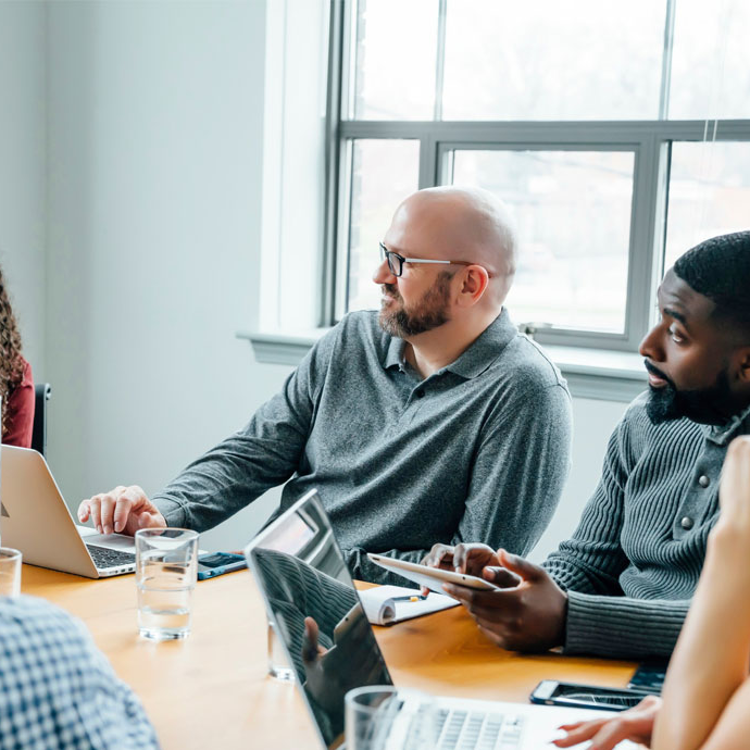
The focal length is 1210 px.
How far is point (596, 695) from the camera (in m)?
1.334
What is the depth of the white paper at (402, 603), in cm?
163.4
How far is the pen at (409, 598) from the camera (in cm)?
167.4
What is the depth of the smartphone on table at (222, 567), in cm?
184.5
